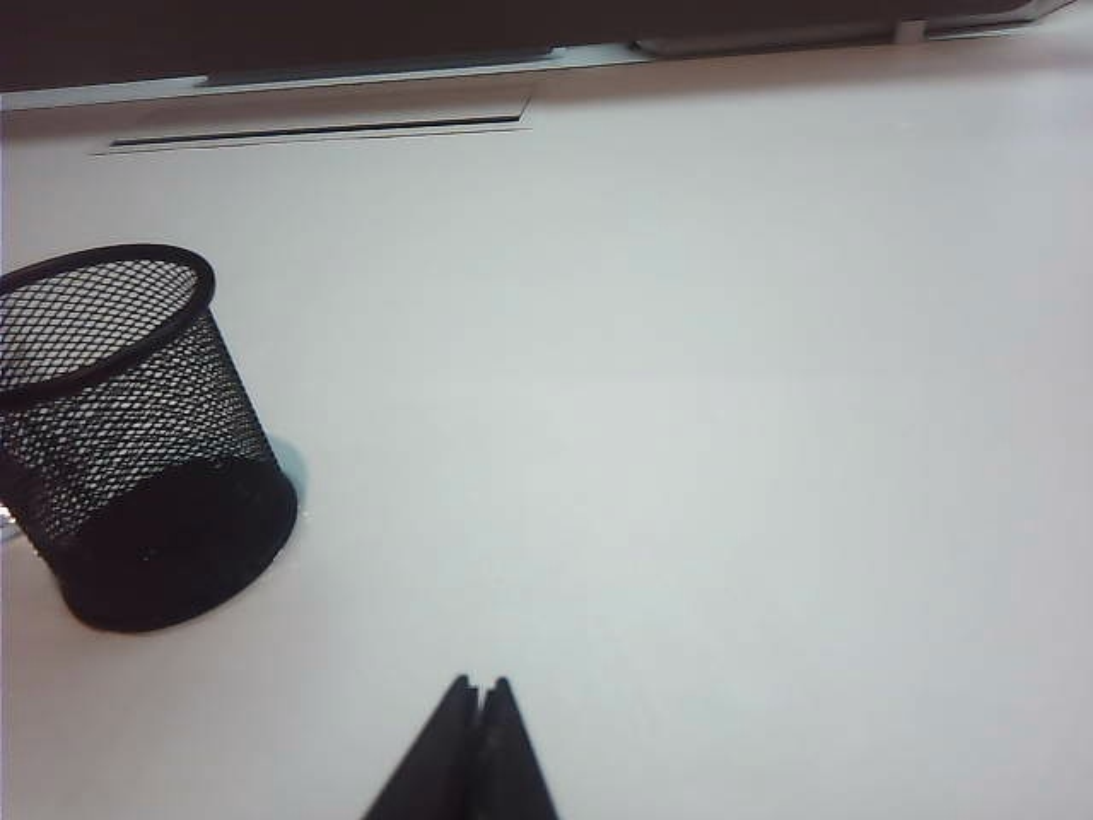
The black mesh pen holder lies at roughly 9 inches from the camera.
